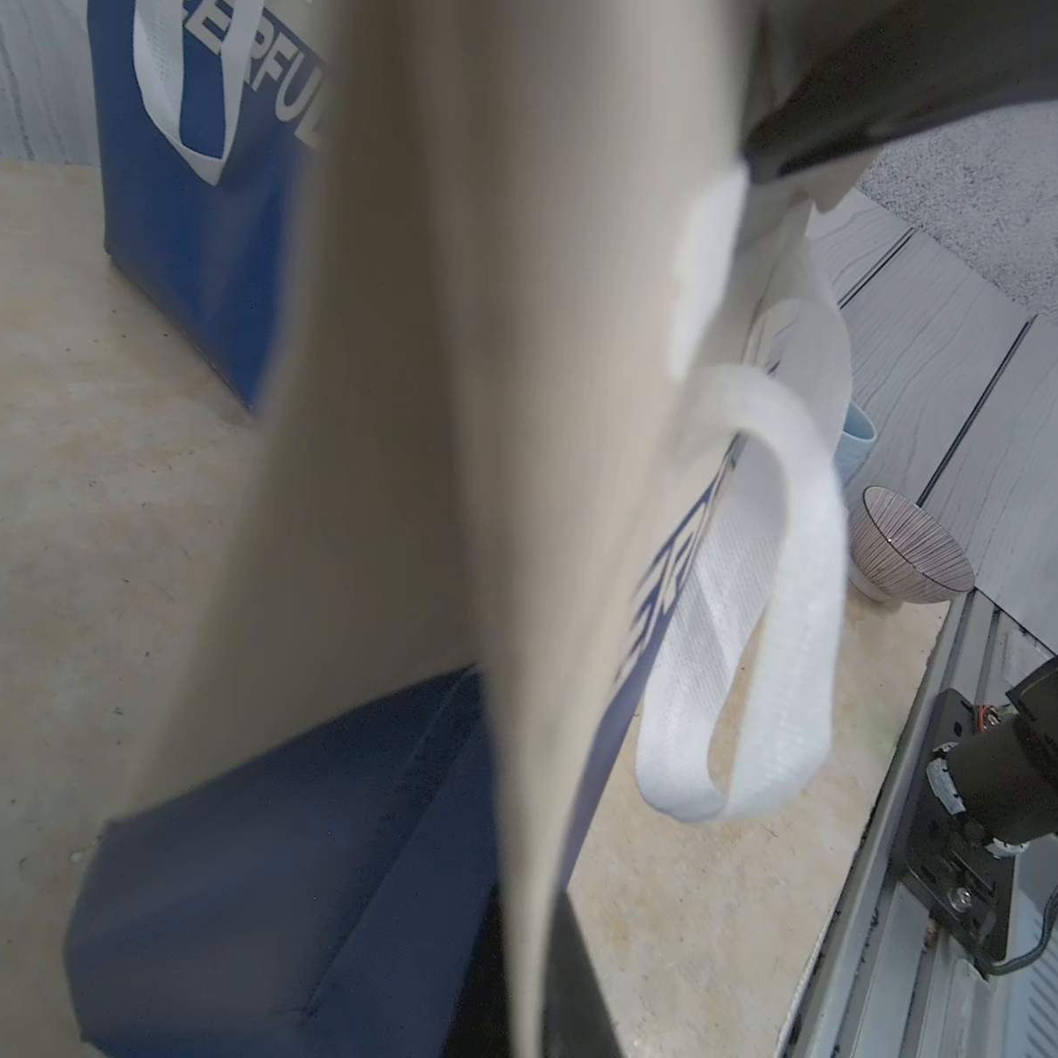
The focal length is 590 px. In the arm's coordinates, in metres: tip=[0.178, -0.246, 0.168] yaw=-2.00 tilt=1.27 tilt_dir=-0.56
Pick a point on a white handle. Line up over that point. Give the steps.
White handle: pixel (152, 53)
Where the gripper would land: (513, 897)
Offset right in the picture: about -0.177 m
Offset up in the picture: about 0.317 m
Picture right, in the arm's axes = (cos(yaw), sin(yaw)) = (cos(-2.00), sin(-2.00)) = (-0.416, -0.909)
Picture up, in the arm's axes = (-sin(yaw), cos(yaw)) = (0.909, -0.416)
Move = offset right * picture right + offset up * picture up = -0.177 * (-0.416, -0.909) + 0.317 * (0.909, -0.416) = (0.362, 0.029) m
Goal = tip + move = (0.178, -0.246) + (0.362, 0.029) = (0.540, -0.217) m
Distance to move = sqrt(0.362^2 + 0.029^2) = 0.363 m
Lined up before the move (within 0.02 m)? 0.363 >= 0.02, so no
